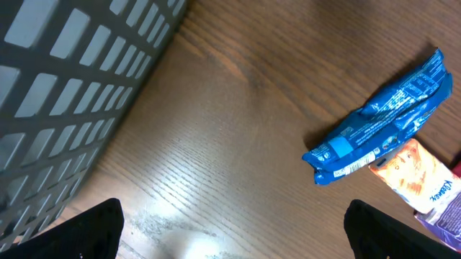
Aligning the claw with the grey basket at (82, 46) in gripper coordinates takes 8 cm to the left and 6 cm up.
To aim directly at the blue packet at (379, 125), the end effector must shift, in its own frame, down.
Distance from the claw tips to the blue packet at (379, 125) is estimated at 23 cm.
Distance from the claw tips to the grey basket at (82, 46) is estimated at 12 cm.
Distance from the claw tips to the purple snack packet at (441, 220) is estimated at 29 cm.
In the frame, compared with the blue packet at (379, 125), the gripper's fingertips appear lower.
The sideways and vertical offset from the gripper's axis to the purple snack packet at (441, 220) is 23 cm to the right and 13 cm down.
